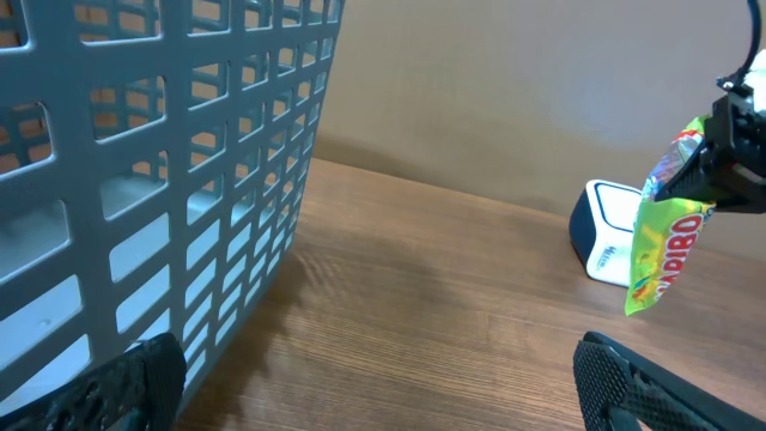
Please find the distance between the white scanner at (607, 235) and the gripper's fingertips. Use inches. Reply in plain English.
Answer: The gap from the gripper tips to the white scanner at (607, 235) is around 17.4 inches.
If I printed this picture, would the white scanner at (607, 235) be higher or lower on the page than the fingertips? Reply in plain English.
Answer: The white scanner at (607, 235) is higher in the picture.
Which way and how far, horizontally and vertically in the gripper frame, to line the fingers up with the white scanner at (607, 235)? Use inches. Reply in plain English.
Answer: Aligning the claw with the white scanner at (607, 235) in the gripper frame takes 10.2 inches right and 5.8 inches down.
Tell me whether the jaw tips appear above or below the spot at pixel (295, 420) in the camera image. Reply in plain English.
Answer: The jaw tips appear above the spot at pixel (295, 420) in the camera image.
